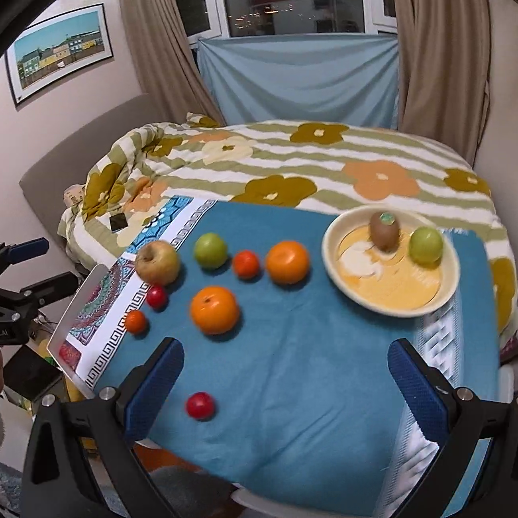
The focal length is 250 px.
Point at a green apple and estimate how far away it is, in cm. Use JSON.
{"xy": [210, 249], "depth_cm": 33.3}
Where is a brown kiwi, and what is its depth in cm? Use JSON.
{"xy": [384, 232], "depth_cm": 32.8}
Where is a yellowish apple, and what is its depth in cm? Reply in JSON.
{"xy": [158, 262], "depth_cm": 31.3}
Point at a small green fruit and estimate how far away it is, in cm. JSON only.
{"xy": [426, 246], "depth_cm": 29.6}
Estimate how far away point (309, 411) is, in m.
0.230
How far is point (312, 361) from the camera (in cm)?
26.4
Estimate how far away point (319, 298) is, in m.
0.315
